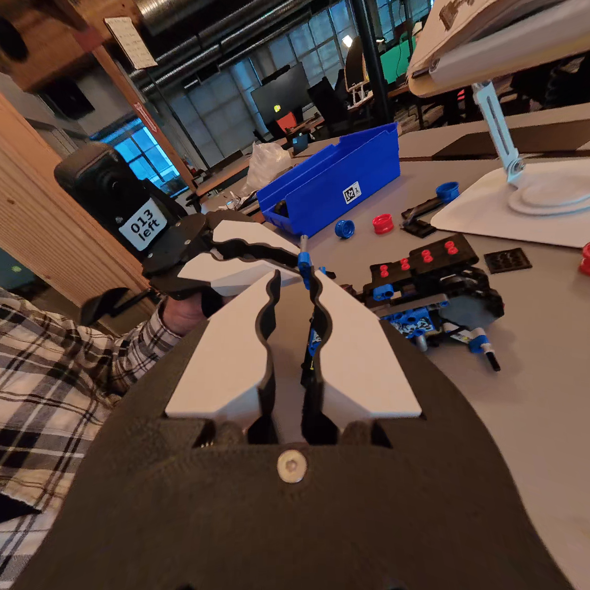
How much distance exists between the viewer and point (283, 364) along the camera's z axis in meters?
0.295

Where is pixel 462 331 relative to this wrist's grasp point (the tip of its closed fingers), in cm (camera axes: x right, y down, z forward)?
(14.0, 4.6, 5.6)

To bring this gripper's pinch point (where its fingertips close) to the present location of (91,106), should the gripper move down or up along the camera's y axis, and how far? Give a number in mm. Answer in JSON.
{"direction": "up", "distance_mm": 3421}

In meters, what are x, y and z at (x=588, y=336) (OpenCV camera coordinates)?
(0.211, 0.030, 0.178)

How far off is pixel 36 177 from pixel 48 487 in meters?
0.609

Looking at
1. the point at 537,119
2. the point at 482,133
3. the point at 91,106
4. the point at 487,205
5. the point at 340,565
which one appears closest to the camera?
the point at 340,565

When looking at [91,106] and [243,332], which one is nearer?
[243,332]

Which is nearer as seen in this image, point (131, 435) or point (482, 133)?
point (131, 435)

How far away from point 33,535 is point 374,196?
0.627 metres

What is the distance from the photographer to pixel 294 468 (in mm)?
53

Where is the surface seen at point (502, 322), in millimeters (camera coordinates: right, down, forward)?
(179, 24, 213)

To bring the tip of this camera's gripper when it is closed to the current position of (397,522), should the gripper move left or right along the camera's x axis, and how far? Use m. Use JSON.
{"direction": "right", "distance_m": 0.017}

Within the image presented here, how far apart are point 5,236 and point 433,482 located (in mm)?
818

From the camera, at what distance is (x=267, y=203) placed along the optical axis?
2.144ft

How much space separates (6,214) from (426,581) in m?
0.806

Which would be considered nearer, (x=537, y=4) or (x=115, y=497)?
(x=115, y=497)

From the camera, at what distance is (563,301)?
203mm

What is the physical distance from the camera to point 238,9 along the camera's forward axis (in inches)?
170.89

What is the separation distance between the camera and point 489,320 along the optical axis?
0.656 feet

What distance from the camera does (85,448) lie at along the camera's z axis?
21.4 cm

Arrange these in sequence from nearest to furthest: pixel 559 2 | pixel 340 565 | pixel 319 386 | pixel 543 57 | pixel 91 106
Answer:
pixel 340 565 → pixel 319 386 → pixel 559 2 → pixel 543 57 → pixel 91 106

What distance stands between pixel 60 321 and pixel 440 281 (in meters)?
0.437

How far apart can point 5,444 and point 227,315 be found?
8.90 inches

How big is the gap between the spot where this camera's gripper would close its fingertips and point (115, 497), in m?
0.123

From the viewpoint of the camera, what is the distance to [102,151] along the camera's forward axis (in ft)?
0.558

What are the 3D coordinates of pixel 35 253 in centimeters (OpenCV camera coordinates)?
(-58.0, -9.2, 55.4)

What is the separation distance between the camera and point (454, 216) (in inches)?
13.70
